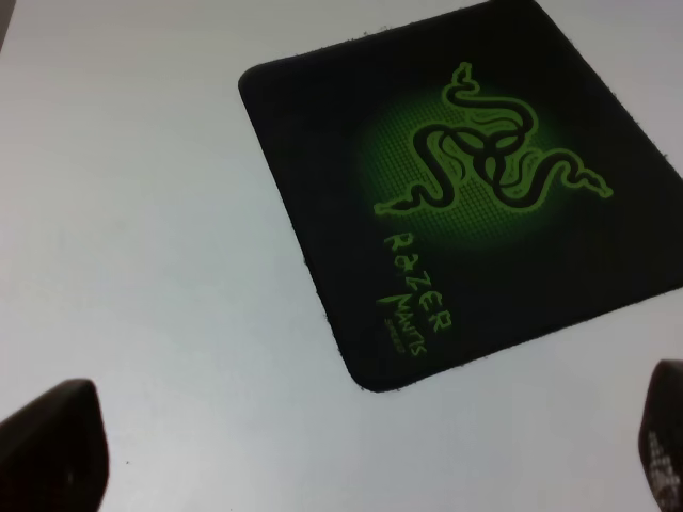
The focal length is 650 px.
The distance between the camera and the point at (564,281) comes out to 39.5 cm.
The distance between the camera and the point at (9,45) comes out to 53.3 cm.
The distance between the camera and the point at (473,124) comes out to 46.3 cm.
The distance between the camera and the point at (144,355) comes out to 38.5 cm.
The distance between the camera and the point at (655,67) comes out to 48.7 cm.
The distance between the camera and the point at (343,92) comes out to 48.6 cm.
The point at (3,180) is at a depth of 45.9 cm.
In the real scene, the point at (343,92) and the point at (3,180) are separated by 25.0 cm, point to point.
